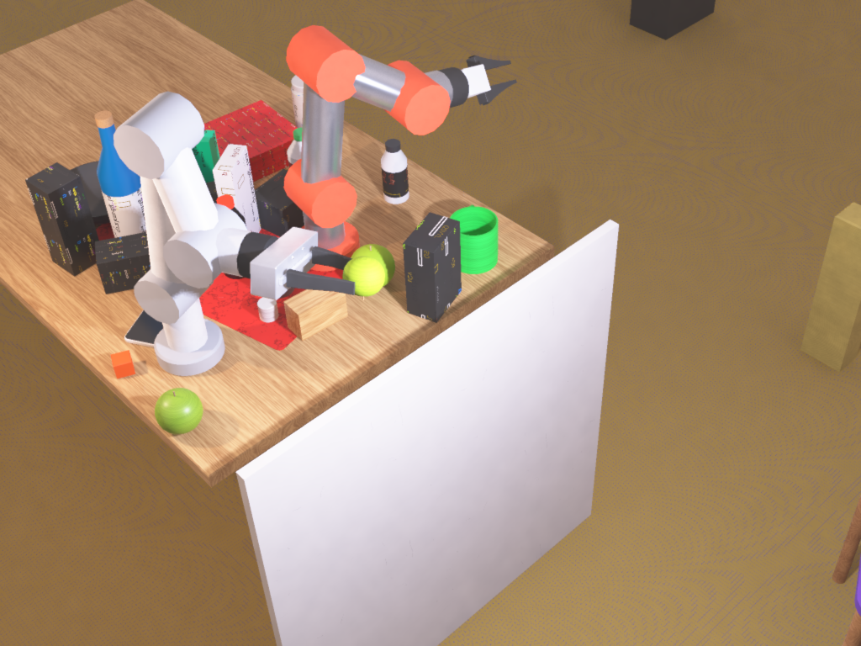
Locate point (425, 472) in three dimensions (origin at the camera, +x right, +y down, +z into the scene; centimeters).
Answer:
(-0.8, 25.9, 198.8)

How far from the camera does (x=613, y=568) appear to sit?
2495mm

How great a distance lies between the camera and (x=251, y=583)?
249.9 centimetres

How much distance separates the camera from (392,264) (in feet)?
6.824

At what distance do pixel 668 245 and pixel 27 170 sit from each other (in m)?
1.764

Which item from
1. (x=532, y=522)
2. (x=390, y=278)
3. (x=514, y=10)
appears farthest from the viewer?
(x=514, y=10)

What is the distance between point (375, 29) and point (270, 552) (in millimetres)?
2885

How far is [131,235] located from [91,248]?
95 mm

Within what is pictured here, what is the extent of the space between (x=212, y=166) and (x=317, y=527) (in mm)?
793

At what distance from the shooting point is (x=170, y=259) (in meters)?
1.718

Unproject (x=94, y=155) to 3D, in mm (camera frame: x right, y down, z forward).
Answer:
(-722, -361, 2466)

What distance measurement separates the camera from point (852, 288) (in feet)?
8.952

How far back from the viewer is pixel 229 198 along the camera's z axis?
2059mm

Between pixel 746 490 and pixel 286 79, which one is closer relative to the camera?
pixel 746 490

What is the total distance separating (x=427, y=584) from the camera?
2203mm

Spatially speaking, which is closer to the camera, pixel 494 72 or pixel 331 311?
pixel 331 311

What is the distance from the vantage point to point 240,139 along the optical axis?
93.88 inches
